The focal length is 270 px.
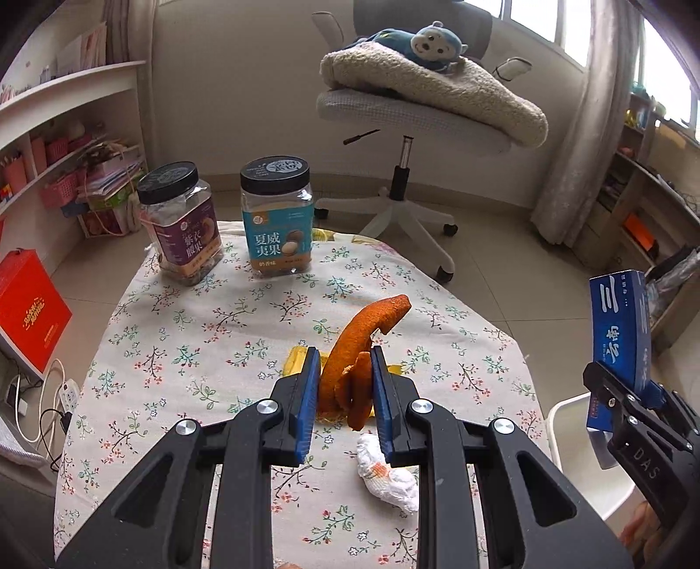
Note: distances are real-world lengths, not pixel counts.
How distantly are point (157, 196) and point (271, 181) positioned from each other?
0.492 feet

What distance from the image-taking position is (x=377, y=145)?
109.1 cm

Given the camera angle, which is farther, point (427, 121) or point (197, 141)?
point (197, 141)

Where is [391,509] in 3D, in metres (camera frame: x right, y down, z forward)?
(0.045, 0.209, 0.191)

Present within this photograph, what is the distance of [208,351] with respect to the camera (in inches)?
11.67

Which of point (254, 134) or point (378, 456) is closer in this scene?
point (378, 456)

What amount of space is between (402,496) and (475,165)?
4.549 ft

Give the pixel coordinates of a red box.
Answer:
(31, 311)

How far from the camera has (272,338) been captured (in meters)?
0.32

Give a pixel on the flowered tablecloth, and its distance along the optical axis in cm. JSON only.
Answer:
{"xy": [184, 350], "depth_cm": 29.1}

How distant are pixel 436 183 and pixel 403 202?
515mm

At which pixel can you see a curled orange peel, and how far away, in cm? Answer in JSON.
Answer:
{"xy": [350, 346], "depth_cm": 10.9}

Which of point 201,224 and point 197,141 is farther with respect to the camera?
point 197,141

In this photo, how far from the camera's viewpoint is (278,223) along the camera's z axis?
1.092 feet

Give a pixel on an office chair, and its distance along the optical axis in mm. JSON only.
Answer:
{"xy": [407, 118], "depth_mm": 469}

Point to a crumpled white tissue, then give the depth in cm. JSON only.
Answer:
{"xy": [385, 477], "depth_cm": 19.5}

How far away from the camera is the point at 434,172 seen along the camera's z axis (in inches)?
46.43

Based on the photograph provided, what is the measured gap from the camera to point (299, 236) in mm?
357

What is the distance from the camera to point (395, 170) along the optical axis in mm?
797

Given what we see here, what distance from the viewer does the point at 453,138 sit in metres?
0.49

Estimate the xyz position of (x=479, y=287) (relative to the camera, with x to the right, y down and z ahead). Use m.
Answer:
(0.460, -0.008, 0.843)

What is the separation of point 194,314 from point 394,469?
1.020ft
